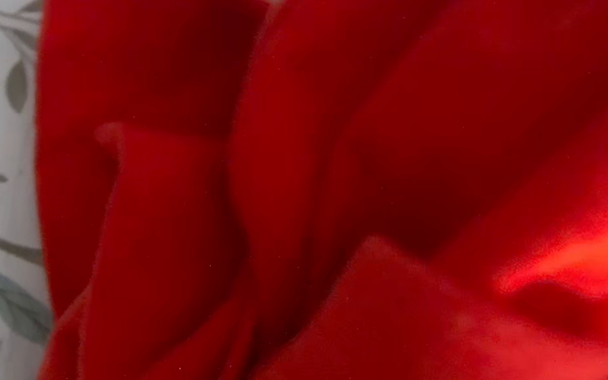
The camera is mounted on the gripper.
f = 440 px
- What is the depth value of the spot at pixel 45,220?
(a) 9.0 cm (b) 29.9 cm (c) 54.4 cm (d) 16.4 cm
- a
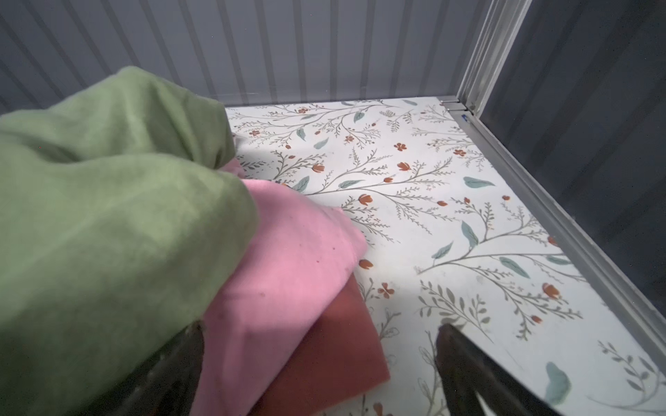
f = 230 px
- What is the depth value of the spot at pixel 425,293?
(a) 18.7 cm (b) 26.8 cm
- a
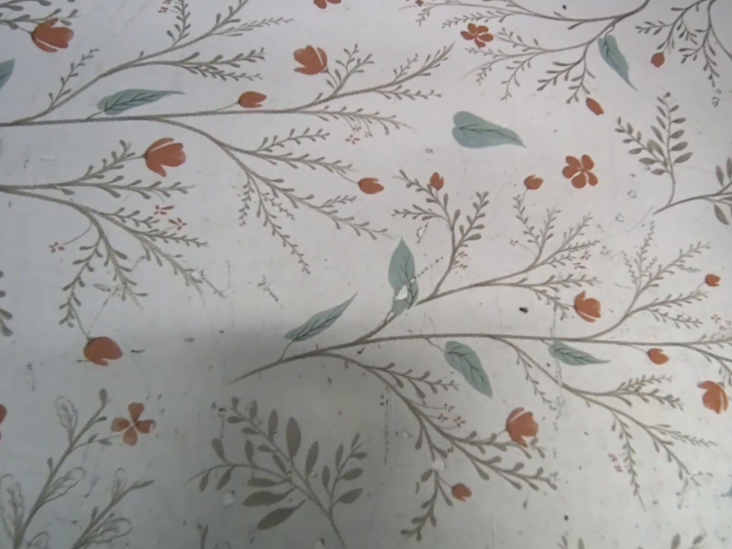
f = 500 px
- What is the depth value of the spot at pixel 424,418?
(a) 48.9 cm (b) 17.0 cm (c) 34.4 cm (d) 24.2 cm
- b
